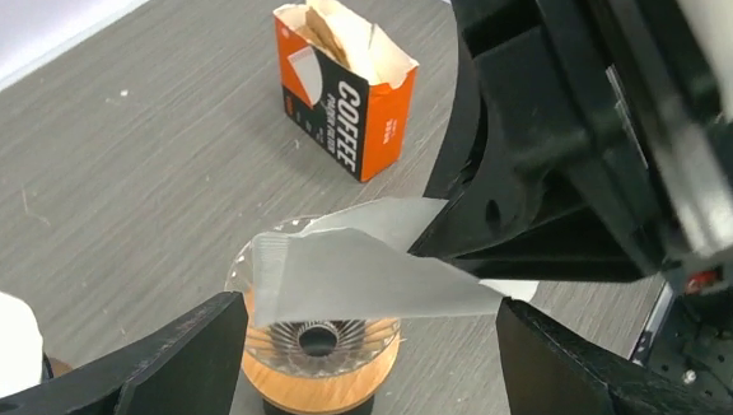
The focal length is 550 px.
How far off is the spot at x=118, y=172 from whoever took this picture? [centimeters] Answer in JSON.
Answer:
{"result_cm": 57.2}
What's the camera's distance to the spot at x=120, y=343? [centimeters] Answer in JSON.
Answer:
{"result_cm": 46.5}
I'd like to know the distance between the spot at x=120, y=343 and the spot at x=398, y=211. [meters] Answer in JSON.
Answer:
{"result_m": 0.408}
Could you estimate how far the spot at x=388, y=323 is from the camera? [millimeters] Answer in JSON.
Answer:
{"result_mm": 333}
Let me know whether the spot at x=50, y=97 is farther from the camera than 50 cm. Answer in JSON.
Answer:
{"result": true}
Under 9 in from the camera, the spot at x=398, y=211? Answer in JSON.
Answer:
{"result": true}
